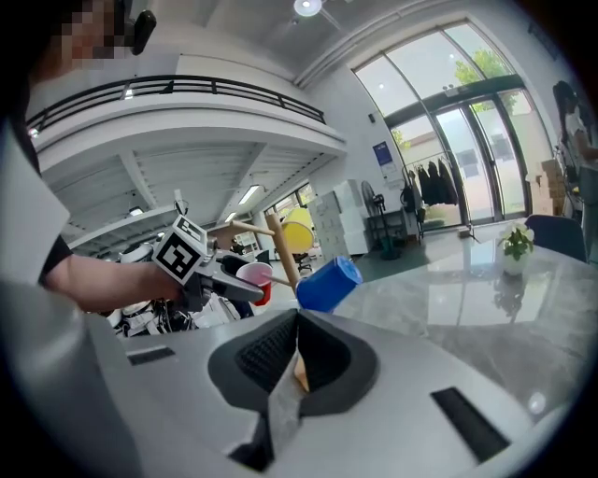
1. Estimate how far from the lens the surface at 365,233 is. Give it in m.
around 2.841 m
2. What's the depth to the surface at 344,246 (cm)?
around 334.6 cm
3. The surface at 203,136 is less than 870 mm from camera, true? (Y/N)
N
